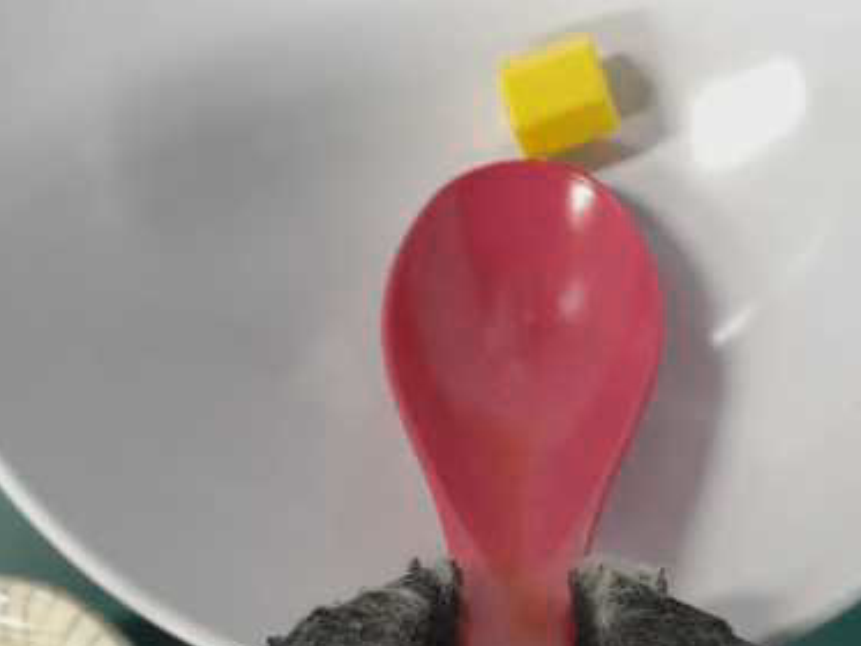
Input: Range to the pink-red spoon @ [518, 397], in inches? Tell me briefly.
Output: Relative to the camera, the pink-red spoon @ [518, 397] sits at a depth of 7.4 in.
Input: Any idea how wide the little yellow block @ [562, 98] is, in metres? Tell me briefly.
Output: In reality, the little yellow block @ [562, 98] is 0.015 m wide.
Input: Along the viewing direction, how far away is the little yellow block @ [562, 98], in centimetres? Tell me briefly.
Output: From the lens, the little yellow block @ [562, 98] is about 21.1 cm away.
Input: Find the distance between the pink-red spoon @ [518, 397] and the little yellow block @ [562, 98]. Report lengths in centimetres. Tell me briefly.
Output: The pink-red spoon @ [518, 397] and the little yellow block @ [562, 98] are 5.0 cm apart.
